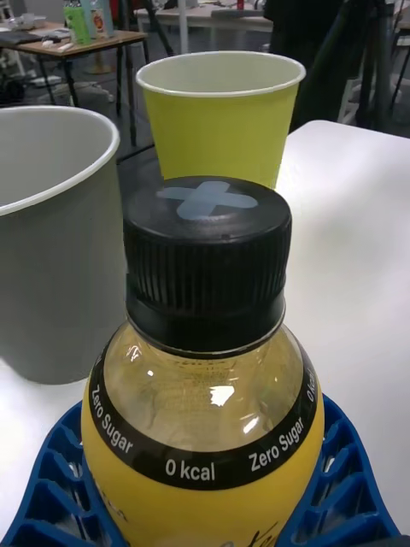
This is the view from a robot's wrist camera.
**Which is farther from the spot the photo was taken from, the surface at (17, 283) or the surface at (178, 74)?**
the surface at (178, 74)

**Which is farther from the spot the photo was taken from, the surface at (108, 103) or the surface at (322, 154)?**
the surface at (108, 103)

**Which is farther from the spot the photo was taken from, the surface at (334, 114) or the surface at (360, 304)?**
the surface at (334, 114)

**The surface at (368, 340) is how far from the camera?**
0.389 m

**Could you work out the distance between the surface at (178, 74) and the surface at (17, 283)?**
0.392 m

